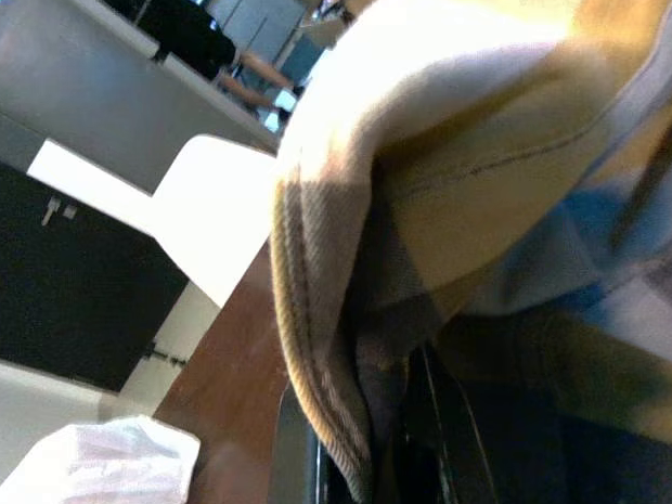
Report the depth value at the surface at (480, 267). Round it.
0.06m.
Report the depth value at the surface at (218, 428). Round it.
0.43m.
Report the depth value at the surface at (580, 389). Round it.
0.09m.
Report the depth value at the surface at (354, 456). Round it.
0.06m.
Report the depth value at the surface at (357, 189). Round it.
0.05m.
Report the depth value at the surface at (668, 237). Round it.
0.09m.
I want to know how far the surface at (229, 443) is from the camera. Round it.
It's about 0.41m away.
